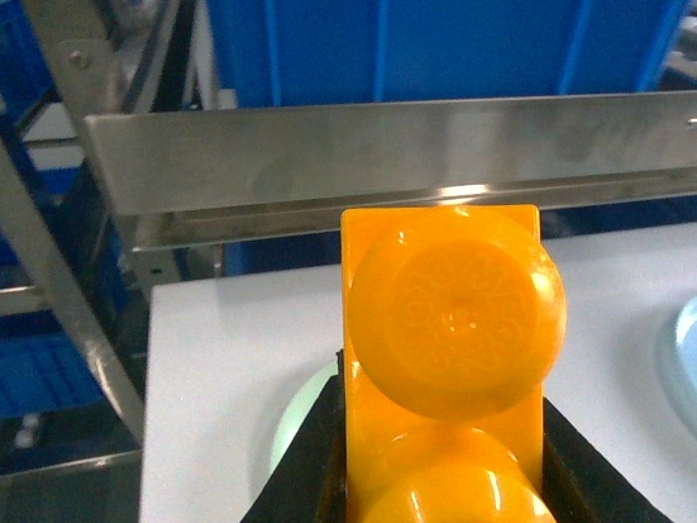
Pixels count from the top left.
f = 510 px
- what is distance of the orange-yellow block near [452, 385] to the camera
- Roughly 0.064 m from the viewpoint.
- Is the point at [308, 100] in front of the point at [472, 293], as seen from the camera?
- no
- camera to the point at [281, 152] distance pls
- The camera is 0.339 m from the point at [281, 152].
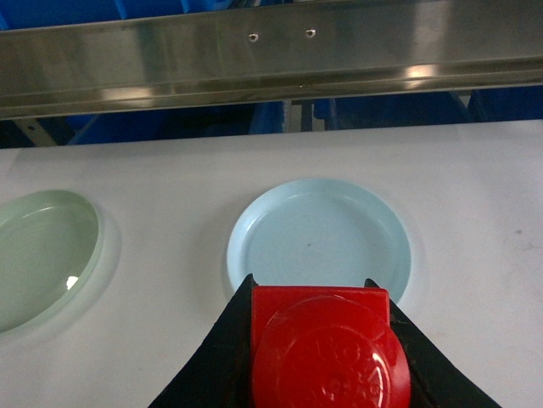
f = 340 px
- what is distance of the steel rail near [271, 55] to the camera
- Roughly 0.346 m from the viewpoint.
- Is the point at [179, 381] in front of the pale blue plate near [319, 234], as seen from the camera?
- yes
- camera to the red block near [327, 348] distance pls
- The camera is 0.061 m from the red block near [327, 348].
